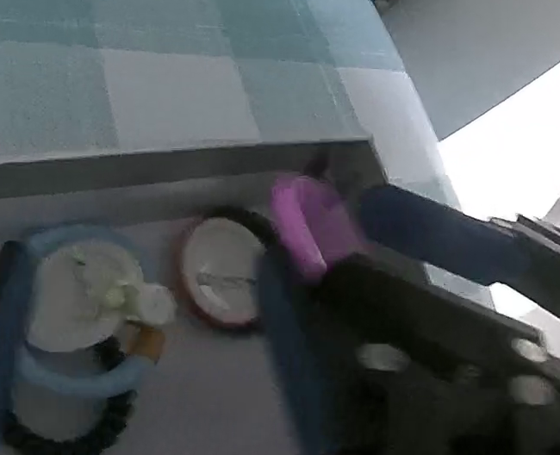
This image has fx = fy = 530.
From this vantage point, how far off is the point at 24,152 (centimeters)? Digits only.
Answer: 18
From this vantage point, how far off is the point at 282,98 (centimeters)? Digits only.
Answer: 27
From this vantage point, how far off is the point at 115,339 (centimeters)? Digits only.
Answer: 15
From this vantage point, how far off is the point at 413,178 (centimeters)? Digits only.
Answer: 31
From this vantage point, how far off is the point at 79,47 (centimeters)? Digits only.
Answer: 20
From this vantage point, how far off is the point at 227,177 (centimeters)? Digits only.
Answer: 18
